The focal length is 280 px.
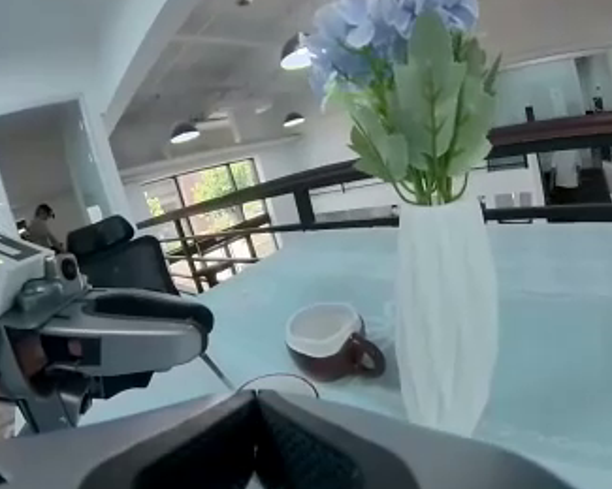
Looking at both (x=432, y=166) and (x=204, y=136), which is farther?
(x=204, y=136)

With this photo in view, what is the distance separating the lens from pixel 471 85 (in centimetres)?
12.1

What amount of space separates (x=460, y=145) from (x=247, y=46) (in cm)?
497.6

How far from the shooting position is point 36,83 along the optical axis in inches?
66.85

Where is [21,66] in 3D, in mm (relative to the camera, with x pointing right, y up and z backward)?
(-2522, 1693, -1561)

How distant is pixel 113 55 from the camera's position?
5.906 feet

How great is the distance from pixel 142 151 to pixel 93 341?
5.483 meters

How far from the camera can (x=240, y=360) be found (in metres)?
0.416

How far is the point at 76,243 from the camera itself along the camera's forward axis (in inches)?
44.72

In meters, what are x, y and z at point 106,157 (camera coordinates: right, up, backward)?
(-1.909, 0.874, -2.274)

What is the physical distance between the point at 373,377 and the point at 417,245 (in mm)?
210

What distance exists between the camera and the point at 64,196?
3.360 meters

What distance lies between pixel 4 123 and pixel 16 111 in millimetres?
320

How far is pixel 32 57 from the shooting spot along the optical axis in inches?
63.85

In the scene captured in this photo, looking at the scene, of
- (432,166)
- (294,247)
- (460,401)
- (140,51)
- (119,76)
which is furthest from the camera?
(119,76)

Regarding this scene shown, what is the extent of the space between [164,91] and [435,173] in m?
5.563

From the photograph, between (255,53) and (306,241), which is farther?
(255,53)

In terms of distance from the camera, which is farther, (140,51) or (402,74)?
(140,51)

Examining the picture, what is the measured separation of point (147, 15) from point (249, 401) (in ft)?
7.135

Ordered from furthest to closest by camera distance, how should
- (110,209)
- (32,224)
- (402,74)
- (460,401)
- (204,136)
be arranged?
(204,136) → (32,224) → (110,209) → (460,401) → (402,74)

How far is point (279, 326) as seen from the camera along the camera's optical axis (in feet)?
1.627

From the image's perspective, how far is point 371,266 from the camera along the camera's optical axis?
2.143 feet

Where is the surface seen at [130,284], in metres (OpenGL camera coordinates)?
(-0.849, -0.202, -1.215)
